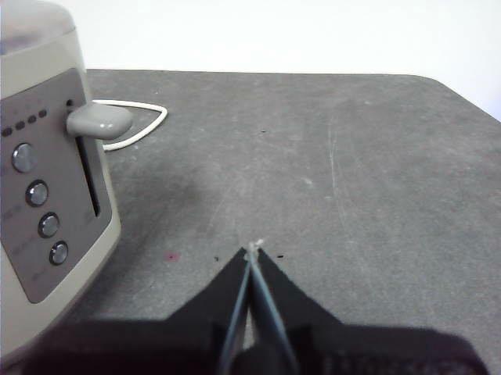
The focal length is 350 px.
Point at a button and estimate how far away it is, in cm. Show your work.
Position in the image: (23, 155)
Opposite edges: (18, 146), (30, 171)
Size in pixels = √((30 - 18)² + (171 - 146)²) = 28 px
Physical size ≈ 1.3 cm
Distance = focal length · physical size / size in pixels = 350 · 1.3 / 28 = 16.2 cm
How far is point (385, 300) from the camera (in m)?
0.26
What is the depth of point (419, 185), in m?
0.40
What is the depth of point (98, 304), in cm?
25.2
